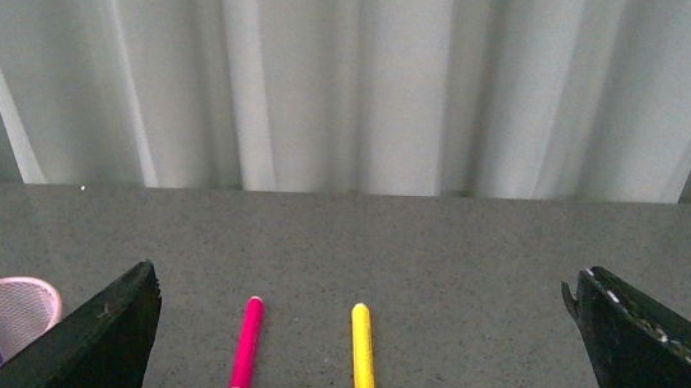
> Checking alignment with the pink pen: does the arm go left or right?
Left for the pink pen.
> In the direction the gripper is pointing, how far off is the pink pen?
Close to 8.5 inches.
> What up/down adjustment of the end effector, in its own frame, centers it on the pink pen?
Estimate: 10.7 inches down.
